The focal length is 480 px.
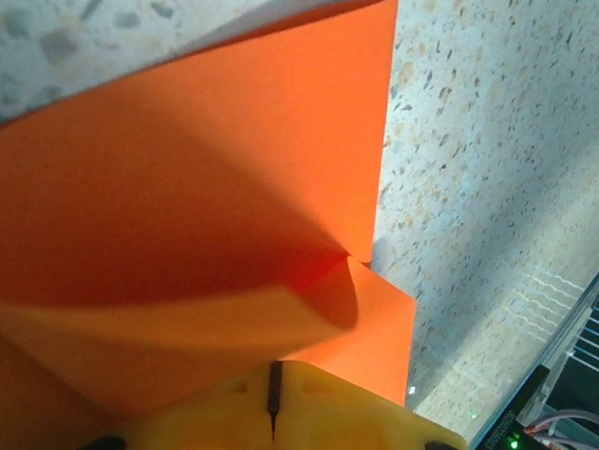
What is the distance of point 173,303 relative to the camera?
0.067 meters

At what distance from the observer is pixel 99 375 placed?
0.062 metres

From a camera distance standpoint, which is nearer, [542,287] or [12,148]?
[12,148]

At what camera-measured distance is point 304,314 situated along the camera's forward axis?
0.089m

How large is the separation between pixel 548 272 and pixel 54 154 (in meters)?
0.302

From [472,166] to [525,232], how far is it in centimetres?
9.2

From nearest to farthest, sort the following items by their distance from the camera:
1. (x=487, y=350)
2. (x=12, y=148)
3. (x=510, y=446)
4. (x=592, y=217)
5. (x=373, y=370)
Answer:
(x=12, y=148), (x=373, y=370), (x=487, y=350), (x=592, y=217), (x=510, y=446)

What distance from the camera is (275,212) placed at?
0.073 m

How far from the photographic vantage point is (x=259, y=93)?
0.060 m

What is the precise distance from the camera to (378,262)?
11.2 centimetres

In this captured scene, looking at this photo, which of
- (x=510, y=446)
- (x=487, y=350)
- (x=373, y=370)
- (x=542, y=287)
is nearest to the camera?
(x=373, y=370)

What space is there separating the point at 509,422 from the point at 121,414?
420 millimetres

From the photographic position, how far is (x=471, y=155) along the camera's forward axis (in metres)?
0.127

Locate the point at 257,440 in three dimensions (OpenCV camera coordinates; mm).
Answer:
(-6, 28, 63)

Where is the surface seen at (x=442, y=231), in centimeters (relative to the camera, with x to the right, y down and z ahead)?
(3.9, 0.2, 13.4)

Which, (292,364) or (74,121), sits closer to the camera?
(74,121)

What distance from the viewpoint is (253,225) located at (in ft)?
0.232

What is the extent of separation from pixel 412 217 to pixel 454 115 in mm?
25

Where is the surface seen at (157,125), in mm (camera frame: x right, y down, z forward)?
(-16, -11, 52)

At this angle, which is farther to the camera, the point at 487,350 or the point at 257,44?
the point at 487,350

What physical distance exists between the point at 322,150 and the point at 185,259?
0.089ft

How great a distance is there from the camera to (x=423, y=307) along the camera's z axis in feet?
0.490

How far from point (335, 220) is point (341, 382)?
0.028 metres
